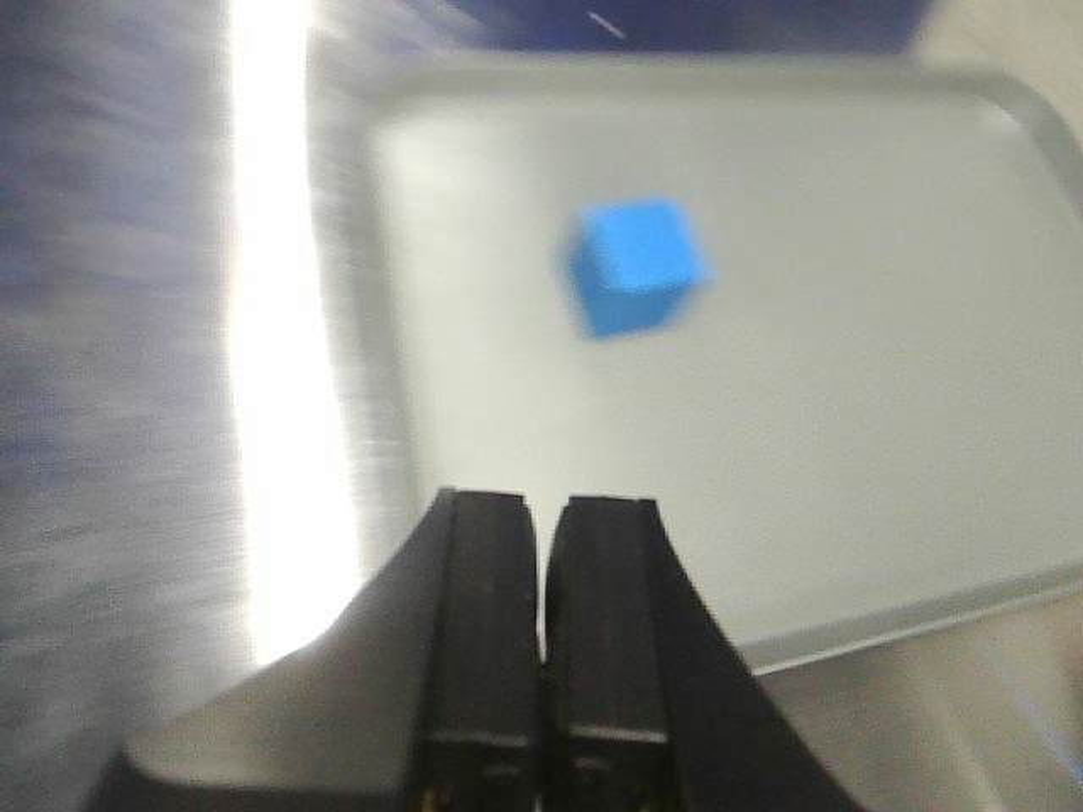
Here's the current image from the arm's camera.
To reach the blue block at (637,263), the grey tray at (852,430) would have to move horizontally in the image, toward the left.
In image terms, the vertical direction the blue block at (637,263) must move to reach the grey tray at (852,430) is down.
